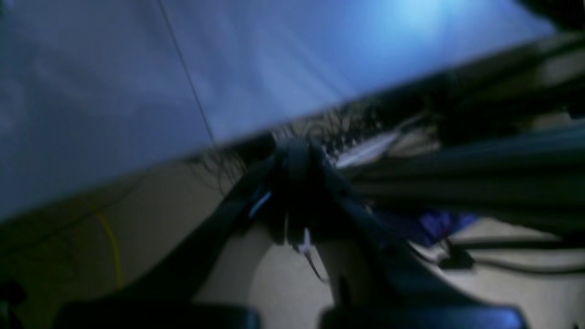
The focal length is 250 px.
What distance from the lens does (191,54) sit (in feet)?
0.600

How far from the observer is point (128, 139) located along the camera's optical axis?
172 mm

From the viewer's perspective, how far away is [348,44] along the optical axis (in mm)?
213

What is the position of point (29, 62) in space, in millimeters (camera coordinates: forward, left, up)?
(160, 177, 69)

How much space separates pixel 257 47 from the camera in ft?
0.639

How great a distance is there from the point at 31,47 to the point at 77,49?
27 mm

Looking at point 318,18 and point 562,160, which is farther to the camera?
point 318,18

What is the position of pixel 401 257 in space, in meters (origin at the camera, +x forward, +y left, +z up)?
(0.061, -0.025, -0.022)

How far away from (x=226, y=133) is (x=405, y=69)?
0.168 metres

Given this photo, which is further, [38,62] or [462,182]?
[462,182]

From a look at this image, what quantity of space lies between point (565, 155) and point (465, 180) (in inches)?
2.72

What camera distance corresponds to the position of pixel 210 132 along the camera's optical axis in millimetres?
184

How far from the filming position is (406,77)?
0.738 ft

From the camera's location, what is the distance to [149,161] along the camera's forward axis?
0.175 metres

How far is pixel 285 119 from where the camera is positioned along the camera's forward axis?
7.85 inches

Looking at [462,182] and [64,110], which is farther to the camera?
[462,182]

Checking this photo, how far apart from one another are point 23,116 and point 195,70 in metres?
0.113

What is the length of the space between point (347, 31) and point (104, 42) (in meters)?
0.185

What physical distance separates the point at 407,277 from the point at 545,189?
19.2cm

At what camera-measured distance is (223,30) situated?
0.623 feet

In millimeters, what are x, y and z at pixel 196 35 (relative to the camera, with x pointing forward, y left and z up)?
(185, 76, 98)
